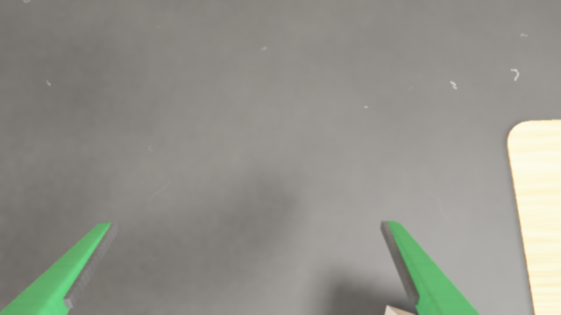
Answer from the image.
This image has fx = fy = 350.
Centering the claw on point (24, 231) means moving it 0.148 metres left and 0.057 metres down.
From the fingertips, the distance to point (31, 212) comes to 0.170 metres.
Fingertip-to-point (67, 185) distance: 0.152 metres.
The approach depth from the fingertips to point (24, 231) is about 0.066 metres.
